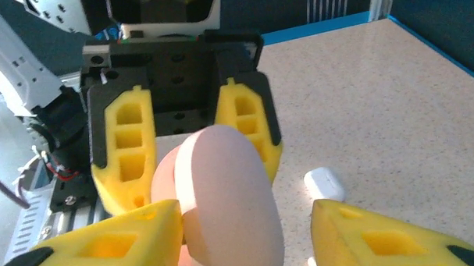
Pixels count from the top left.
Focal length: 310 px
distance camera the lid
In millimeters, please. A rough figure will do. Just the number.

92

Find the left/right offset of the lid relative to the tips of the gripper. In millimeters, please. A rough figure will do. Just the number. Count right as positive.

-4

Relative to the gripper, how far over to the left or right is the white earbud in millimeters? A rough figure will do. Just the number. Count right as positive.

115

